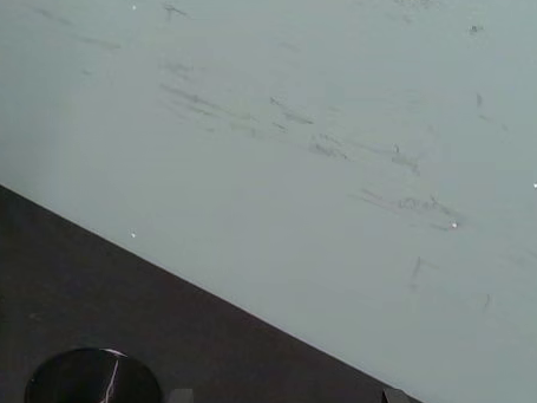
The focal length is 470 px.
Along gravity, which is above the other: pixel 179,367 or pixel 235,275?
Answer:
pixel 235,275
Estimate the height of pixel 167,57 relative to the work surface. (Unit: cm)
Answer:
18.4
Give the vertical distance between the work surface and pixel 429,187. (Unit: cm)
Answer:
17.3
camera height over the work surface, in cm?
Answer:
23.9
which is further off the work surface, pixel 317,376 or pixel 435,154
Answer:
pixel 435,154
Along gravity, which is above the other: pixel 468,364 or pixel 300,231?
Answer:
pixel 300,231
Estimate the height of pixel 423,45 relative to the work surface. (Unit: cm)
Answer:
26.3
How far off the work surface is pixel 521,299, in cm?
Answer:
12.2
